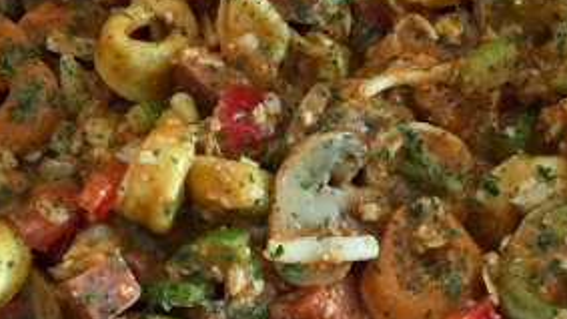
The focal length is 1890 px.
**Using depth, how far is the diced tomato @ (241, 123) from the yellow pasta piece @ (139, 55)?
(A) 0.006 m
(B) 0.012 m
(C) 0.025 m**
C

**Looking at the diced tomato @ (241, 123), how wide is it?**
0.011 m

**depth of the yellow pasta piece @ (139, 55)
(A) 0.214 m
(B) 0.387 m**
B

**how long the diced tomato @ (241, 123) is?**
0.015 m

